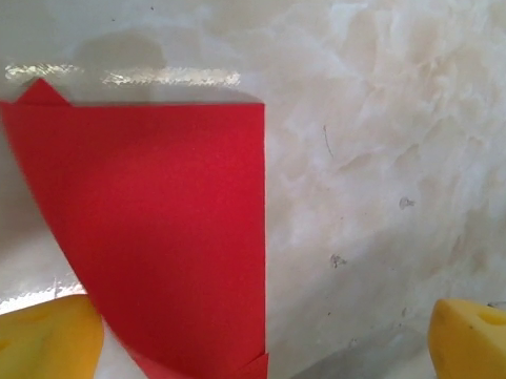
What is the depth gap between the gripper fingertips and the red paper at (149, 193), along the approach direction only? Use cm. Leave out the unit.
3.6

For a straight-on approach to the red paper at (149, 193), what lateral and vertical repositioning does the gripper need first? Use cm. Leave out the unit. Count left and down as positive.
+3.4, -1.1

